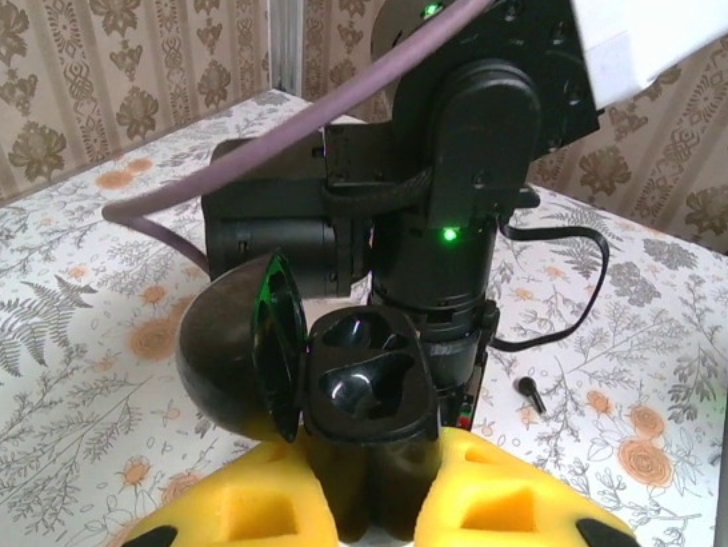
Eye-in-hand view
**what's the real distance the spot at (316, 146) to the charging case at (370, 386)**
15.0 cm

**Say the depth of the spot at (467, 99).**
15.5 cm

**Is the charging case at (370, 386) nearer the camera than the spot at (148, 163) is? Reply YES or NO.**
YES

